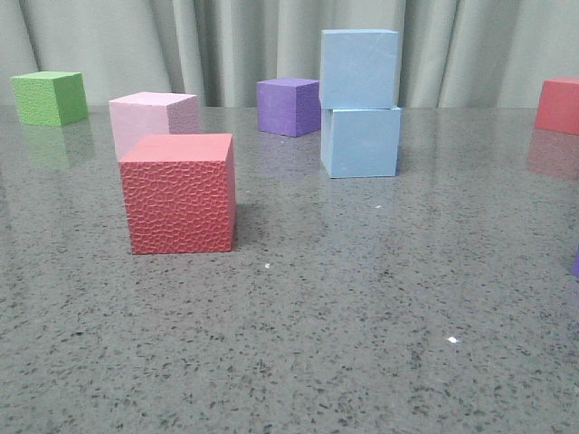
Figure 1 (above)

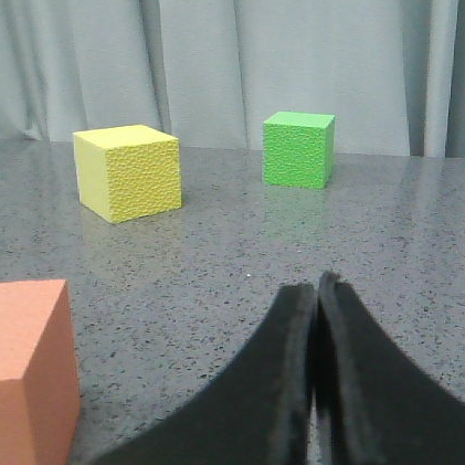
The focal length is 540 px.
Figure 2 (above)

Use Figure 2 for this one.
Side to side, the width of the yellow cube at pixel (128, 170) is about 8.4 centimeters.
